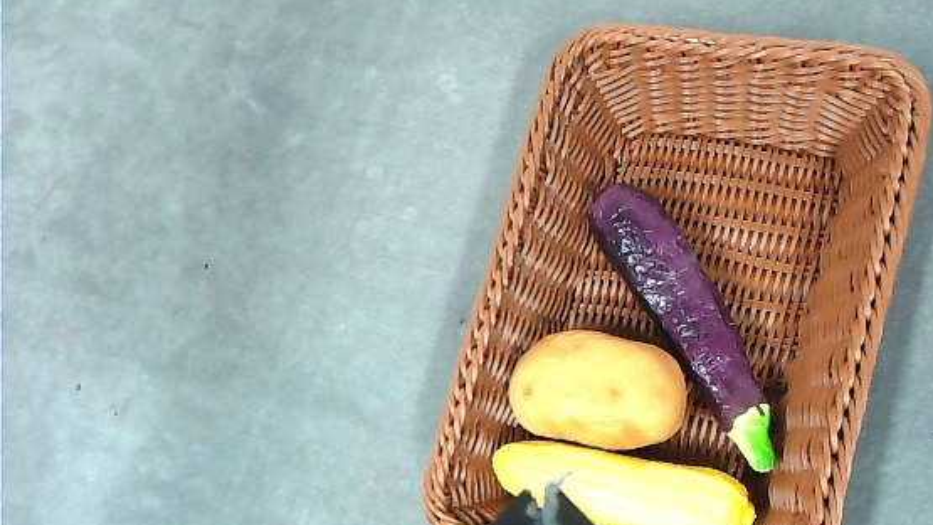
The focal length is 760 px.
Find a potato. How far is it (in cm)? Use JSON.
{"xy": [600, 389], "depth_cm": 36.4}
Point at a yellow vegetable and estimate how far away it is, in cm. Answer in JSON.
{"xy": [624, 498], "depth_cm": 36.9}
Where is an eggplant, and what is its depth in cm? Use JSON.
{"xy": [679, 296], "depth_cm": 38.7}
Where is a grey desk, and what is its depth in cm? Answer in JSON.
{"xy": [219, 263], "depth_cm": 52.0}
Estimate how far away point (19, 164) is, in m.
0.585
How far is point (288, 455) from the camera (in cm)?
47.8
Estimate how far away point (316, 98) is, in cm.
52.8
